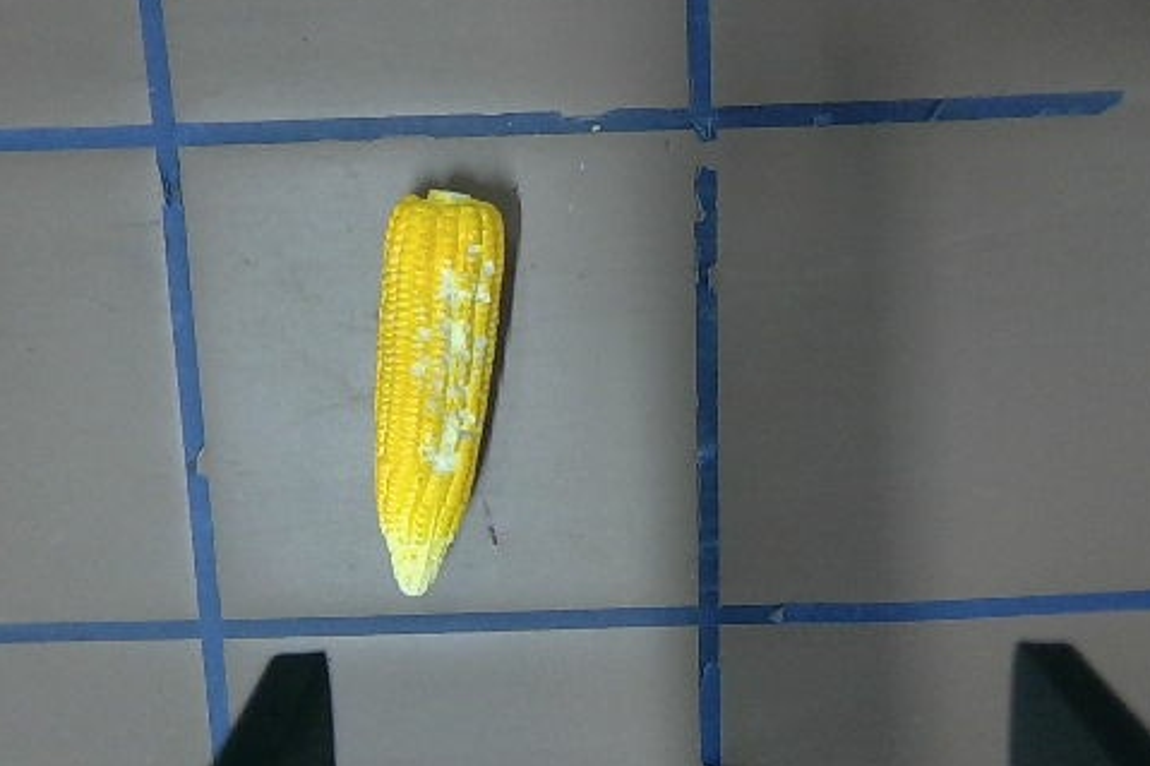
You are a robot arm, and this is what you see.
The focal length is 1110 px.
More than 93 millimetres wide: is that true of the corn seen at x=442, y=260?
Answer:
no
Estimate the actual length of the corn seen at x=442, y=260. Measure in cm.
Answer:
Somewhere around 18.4 centimetres.
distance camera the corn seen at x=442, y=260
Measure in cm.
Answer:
Depth: 46.4 centimetres.
